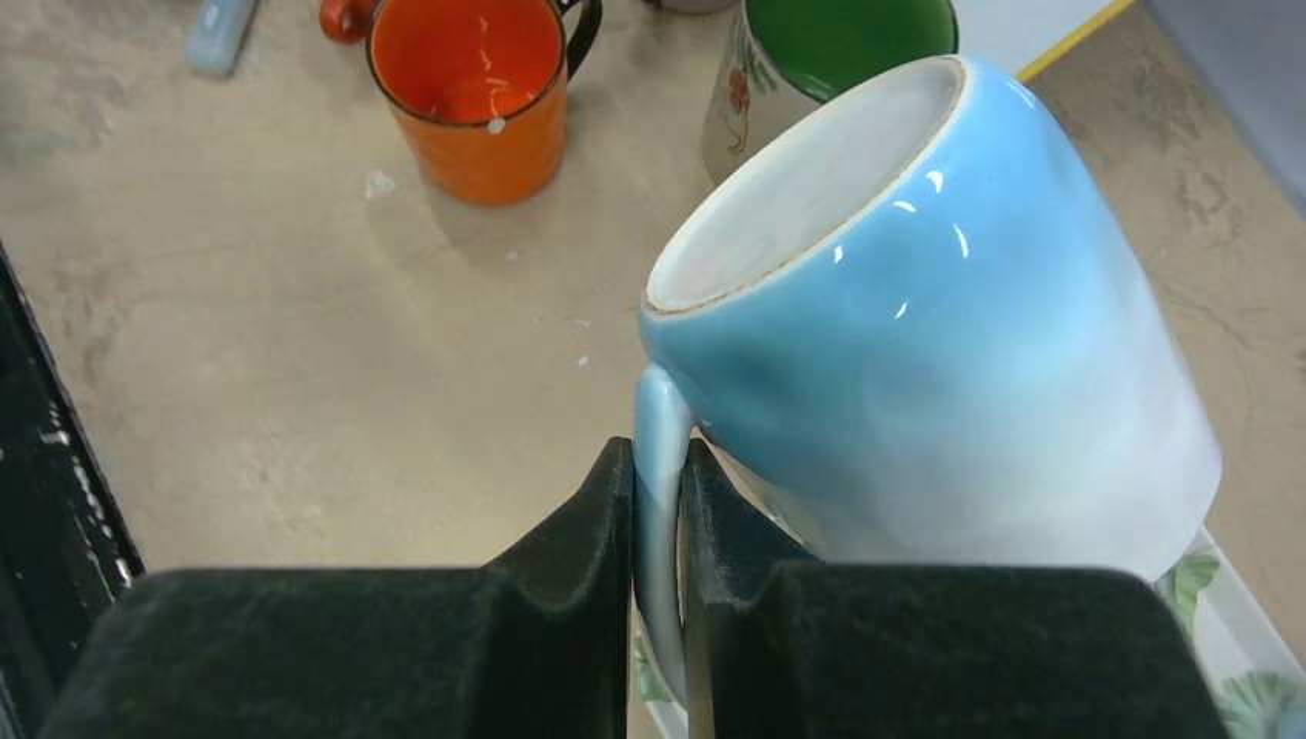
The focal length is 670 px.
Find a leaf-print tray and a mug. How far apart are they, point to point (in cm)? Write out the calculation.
Leaf-print tray: pixel (1245, 655), depth ≈ 36.3 cm
Mug: pixel (904, 331), depth ≈ 9.6 cm
Difference in the image plane ≈ 32.5 cm
Depth difference = 36.3 − 9.6 = 26.7 cm
Straight-line distance = √(difference in the image plane² + depth difference²) = √(32.5² + 26.7²) = 42.1 cm
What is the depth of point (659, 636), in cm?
10.9
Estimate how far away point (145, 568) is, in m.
0.314
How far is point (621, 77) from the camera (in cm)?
40.2
